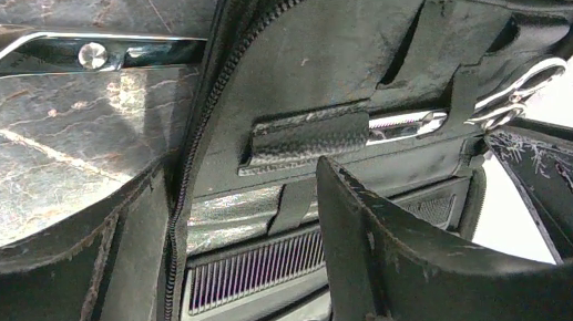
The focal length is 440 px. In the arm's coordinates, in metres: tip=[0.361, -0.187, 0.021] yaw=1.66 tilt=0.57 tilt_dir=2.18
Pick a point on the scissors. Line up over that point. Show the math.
Scissors: pixel (27, 50)
Where the gripper would land: (234, 160)
Gap right in the image ≈ -0.053 m
Gap up in the image ≈ 0.053 m
Image right, in the arm's axes = (cos(yaw), sin(yaw)) = (cos(1.66), sin(1.66)) = (-0.089, 0.996)
Image up, in the arm's axes = (-sin(yaw), cos(yaw)) = (-0.996, -0.089)
Move = gap right × image right + gap up × image up = -0.053 × (-0.089, 0.996) + 0.053 × (-0.996, -0.089) = (-0.048, -0.058) m
New position = tip + move = (0.361, -0.187) + (-0.048, -0.058) = (0.313, -0.245) m
Length of the move = √((-0.048)² + (-0.058)²) = 0.075 m
Lined up already (within 0.02 m)? 0.075 ≥ 0.02, so no
